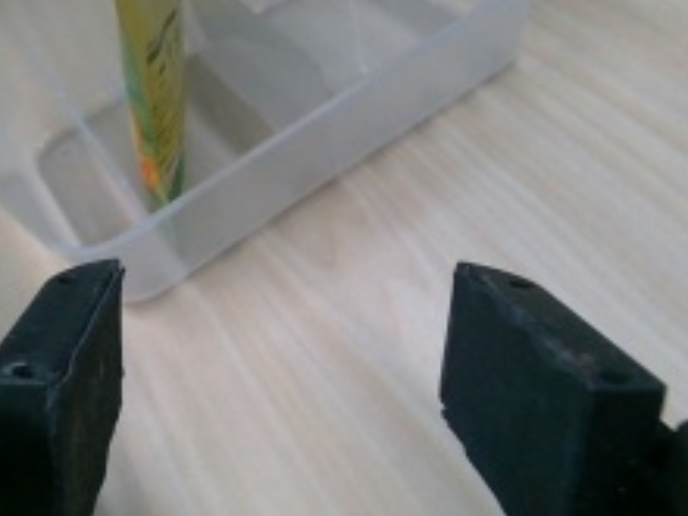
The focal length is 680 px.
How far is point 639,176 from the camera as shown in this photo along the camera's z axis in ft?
0.916

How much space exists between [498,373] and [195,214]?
166 millimetres

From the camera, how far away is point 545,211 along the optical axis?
0.902 feet

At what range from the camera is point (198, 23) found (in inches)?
13.56

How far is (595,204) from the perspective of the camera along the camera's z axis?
10.79 inches

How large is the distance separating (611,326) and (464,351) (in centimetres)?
16.0

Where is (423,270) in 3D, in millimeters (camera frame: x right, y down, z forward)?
(28, 5, 265)

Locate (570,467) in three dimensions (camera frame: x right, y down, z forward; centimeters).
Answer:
(2.4, 2.2, 7.8)

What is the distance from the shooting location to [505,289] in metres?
0.096

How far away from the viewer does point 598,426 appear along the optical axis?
7.6 cm

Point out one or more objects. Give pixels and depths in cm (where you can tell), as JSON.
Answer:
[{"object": "yellow pouch", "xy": [148, 26], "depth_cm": 19.7}, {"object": "clear tub", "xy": [292, 73]}]

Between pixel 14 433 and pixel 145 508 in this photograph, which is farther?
pixel 145 508

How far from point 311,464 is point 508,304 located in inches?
5.98

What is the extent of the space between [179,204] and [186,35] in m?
0.149

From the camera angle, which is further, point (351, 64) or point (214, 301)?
point (351, 64)

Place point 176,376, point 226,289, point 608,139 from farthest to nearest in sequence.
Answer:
point 608,139, point 226,289, point 176,376

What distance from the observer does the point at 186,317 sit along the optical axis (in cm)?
26.4

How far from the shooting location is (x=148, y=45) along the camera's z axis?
20.1 cm
